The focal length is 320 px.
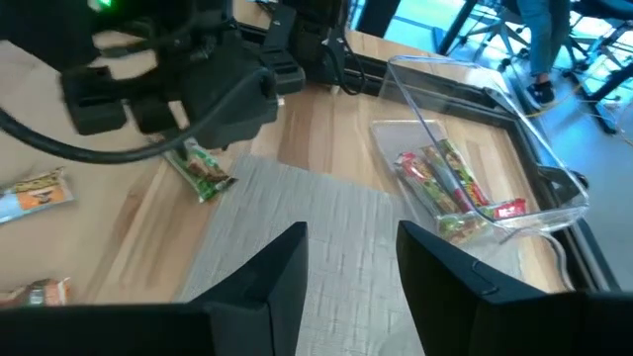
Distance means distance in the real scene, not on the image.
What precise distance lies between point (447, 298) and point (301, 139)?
0.353 meters

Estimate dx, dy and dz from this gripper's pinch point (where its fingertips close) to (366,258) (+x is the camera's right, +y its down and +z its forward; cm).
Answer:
(3.6, 6.4, 22.5)

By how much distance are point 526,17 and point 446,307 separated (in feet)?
9.184

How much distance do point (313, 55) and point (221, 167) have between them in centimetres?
21.8

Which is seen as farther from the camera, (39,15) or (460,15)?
(460,15)

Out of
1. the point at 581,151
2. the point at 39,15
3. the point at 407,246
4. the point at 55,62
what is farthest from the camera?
the point at 581,151

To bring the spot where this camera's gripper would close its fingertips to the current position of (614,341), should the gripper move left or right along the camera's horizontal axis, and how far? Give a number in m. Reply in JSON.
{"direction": "right", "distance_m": 0.023}

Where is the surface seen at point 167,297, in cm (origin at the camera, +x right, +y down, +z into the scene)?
(-12.9, 9.8, 26.6)

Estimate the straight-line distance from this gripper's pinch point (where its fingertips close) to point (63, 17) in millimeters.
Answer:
160

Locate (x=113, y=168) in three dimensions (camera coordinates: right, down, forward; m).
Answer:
(-0.210, -0.011, 0.320)

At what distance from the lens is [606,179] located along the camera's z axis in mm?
2026

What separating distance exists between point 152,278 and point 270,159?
0.173 m

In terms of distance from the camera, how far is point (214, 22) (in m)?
0.217

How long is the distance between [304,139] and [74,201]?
0.247 m

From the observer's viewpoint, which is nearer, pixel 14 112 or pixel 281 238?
pixel 281 238

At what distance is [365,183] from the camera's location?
394 millimetres

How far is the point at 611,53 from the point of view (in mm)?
2881

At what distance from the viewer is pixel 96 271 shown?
0.263 m

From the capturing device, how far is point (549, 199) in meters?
0.441

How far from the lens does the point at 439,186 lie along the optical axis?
15.37 inches

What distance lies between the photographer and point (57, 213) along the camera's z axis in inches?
11.11

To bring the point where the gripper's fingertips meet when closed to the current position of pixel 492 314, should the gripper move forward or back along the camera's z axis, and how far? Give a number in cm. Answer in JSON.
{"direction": "back", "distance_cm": 5.6}

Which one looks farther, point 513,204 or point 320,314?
point 513,204

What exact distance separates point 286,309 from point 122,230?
27.5 centimetres

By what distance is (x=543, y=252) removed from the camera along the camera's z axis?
0.397 meters

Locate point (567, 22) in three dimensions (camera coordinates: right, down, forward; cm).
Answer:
(163.5, -105.1, 212.4)

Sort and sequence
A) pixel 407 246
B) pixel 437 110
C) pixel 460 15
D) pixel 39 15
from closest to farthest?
pixel 407 246 → pixel 39 15 → pixel 437 110 → pixel 460 15
